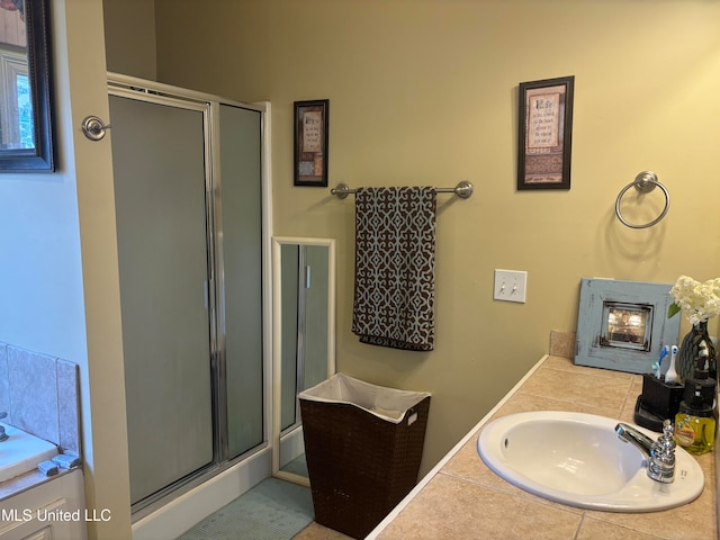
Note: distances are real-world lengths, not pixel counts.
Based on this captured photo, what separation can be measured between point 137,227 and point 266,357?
926mm

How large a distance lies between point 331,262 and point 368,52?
91cm

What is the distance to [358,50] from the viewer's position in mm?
2234

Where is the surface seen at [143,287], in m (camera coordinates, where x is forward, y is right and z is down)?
(2.03, -0.83, 0.07)

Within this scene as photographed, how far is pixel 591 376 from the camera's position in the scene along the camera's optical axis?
5.73ft

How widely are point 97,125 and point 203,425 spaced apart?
1.38 metres

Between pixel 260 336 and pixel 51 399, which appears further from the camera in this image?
pixel 260 336

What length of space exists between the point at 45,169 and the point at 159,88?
0.65 m

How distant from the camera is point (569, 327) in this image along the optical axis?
192cm

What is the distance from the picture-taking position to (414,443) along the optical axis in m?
2.19

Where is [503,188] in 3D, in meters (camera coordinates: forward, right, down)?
(1.99, 0.54, -0.31)

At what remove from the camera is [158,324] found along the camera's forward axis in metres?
2.10

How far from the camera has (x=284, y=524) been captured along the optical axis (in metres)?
2.26

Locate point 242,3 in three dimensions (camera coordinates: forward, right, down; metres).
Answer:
(2.51, -0.56, -1.26)

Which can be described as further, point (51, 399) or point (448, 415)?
point (448, 415)

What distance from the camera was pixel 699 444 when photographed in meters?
1.22

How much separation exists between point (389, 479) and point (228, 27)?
86.0 inches

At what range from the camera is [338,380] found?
2.42 metres

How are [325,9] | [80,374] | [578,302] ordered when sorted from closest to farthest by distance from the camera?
1. [80,374]
2. [578,302]
3. [325,9]

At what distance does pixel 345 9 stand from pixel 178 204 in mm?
1079

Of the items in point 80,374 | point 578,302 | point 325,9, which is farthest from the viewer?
point 325,9

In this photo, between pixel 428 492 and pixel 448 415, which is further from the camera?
pixel 448 415

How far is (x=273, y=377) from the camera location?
258 centimetres
